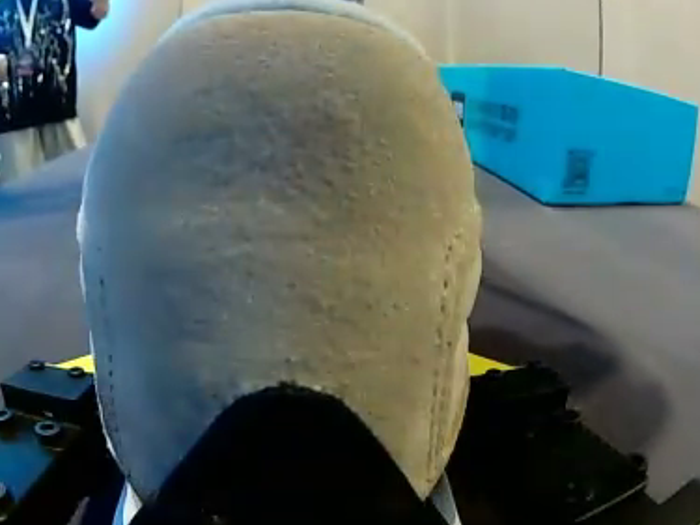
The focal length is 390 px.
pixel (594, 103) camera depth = 33.1 centimetres.
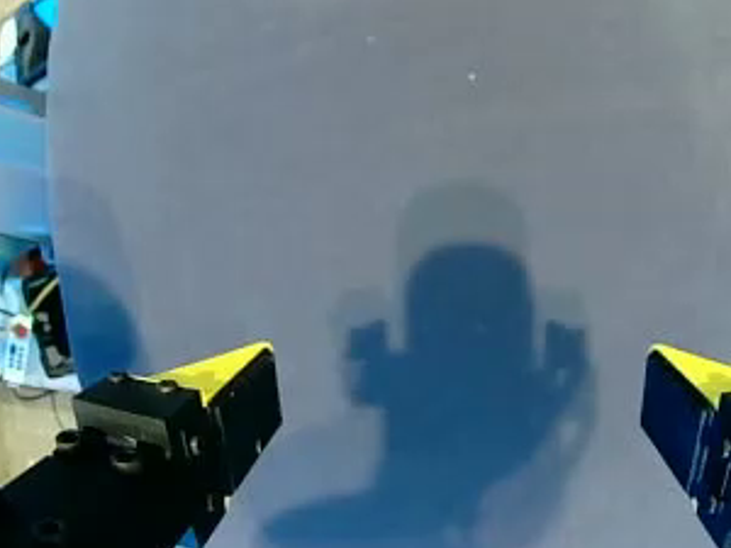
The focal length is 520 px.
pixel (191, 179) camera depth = 30.0 centimetres.
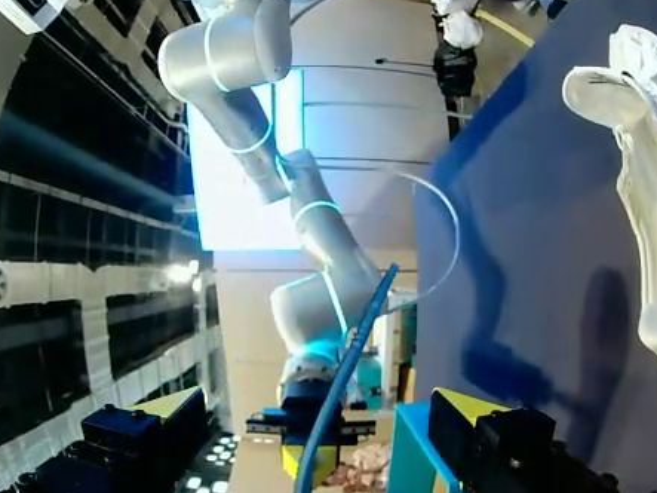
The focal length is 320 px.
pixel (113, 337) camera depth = 352.0 centimetres.
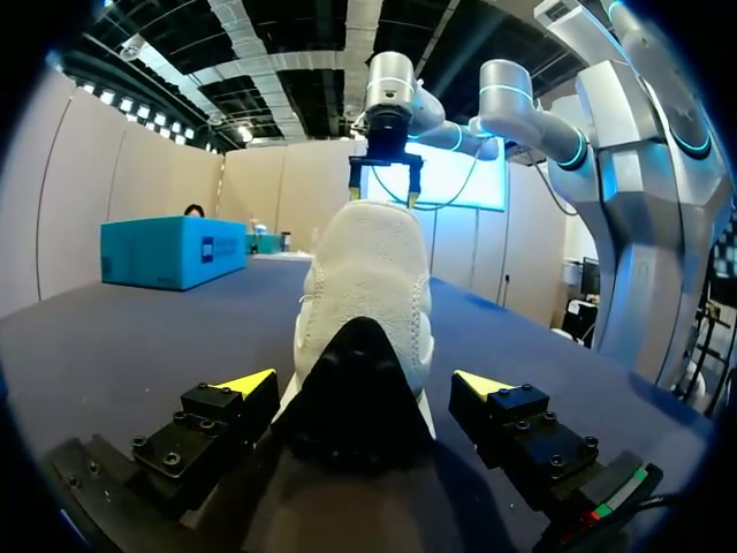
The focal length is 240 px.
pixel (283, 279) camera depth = 57.2 centimetres.
